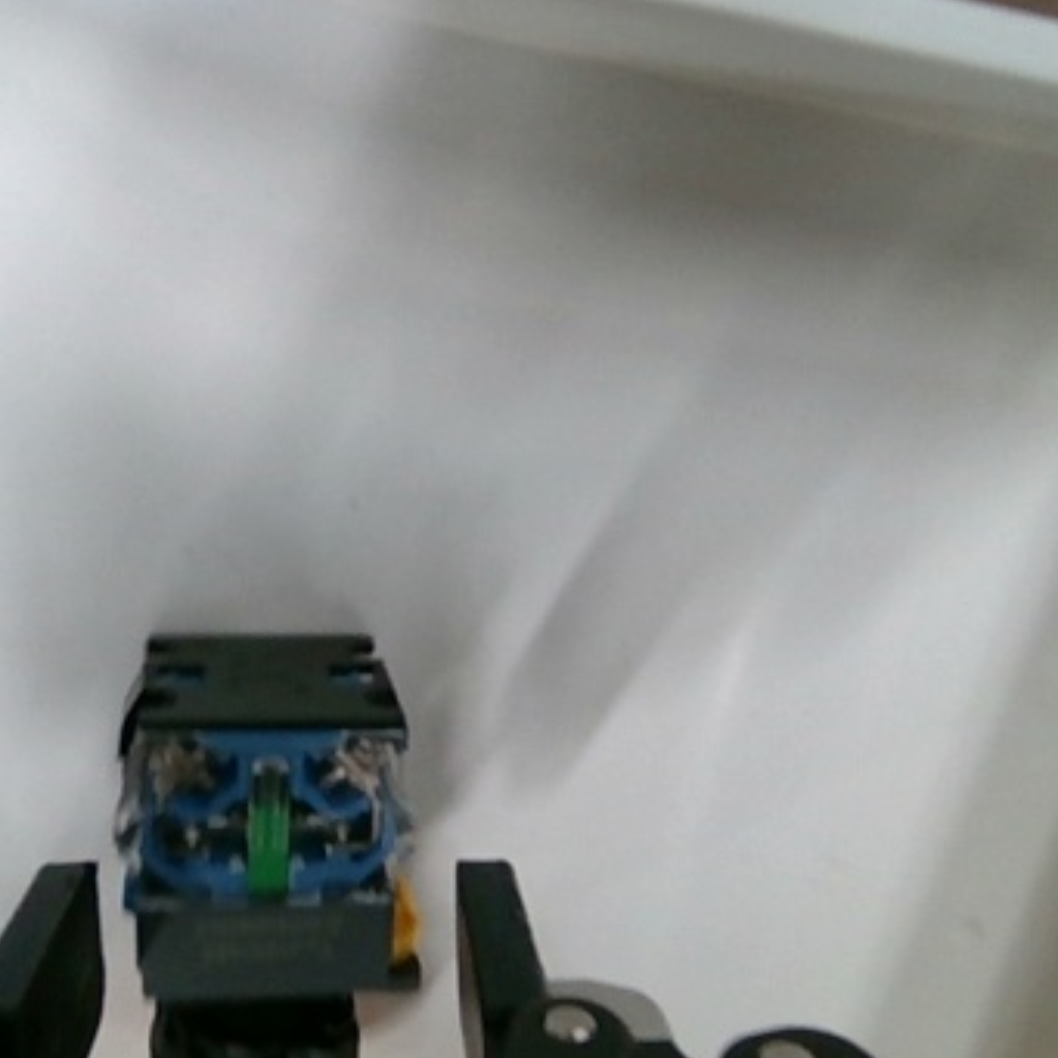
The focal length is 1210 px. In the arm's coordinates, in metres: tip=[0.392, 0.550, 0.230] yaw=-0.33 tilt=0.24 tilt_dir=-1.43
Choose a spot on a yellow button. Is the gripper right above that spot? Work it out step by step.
Yellow button: pixel (255, 867)
Spot straight below the gripper: (275, 919)
Gap right in the image ~ -0.002 m
Gap up in the image ~ 0.012 m
Image right, in the arm's axes = (cos(yaw), sin(yaw)) = (cos(-0.33), sin(-0.33)) = (0.946, -0.324)
Image up, in the arm's axes = (-sin(yaw), cos(yaw)) = (0.324, 0.946)
Move = gap right * image right + gap up * image up = -0.002 * (0.946, -0.324) + 0.012 * (0.324, 0.946) = (0.002, 0.012) m
Target = tip + move = (0.392, 0.550) + (0.002, 0.012) = (0.394, 0.562) m
Distance to move = sqrt(0.002**2 + 0.012**2) = 0.012 m
Lined up (within 0.02 m)? 0.012 < 0.02, so yes
